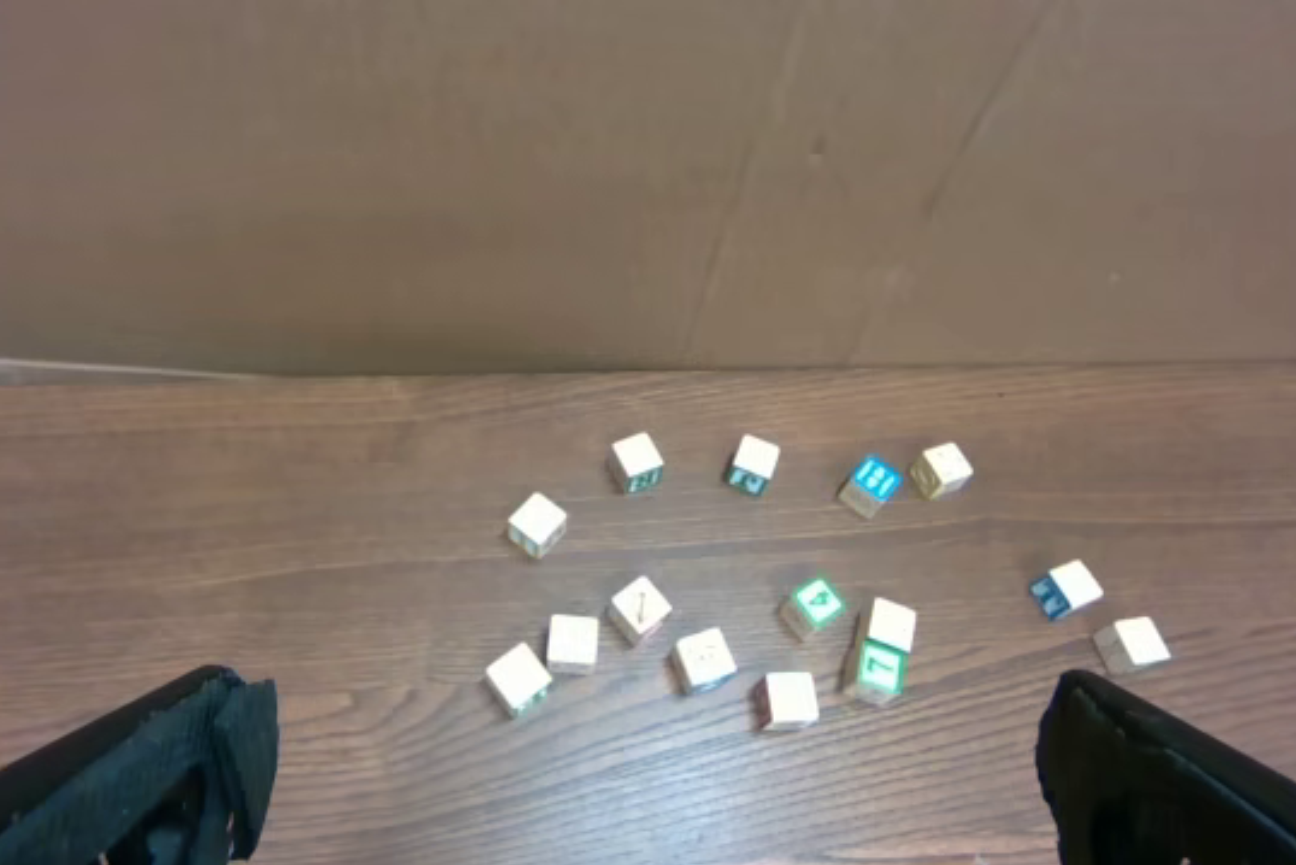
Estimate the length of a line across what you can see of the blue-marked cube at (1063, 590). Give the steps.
Real size: about 4.3 cm
Endpoints: (1039, 602), (1093, 576)
Size in pixels = sqrt((1093 - 1039)^2 + (602 - 576)^2) = 60 px
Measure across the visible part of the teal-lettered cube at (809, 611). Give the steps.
Real size: about 4.1 cm
Endpoints: (791, 630), (832, 589)
Size in pixels = sqrt((832 - 791)^2 + (630 - 589)^2) = 58 px
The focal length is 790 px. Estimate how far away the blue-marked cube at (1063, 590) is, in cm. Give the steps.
Depth = focal length * real size / size in pixels = 790 * 4.3 / 60 = 56.6 cm
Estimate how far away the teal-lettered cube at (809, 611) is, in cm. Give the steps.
Depth = focal length * real size / size in pixels = 790 * 4.1 / 58 = 55.8 cm
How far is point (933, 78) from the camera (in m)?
0.467
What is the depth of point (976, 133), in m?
0.504
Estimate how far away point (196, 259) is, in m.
0.556
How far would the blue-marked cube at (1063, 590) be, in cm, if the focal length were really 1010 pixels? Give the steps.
Depth = focal length * real size / size in pixels = 1010 * 4.3 / 60 = 72.4 cm
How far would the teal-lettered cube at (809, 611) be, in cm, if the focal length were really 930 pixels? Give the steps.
Depth = focal length * real size / size in pixels = 930 * 4.1 / 58 = 65.7 cm
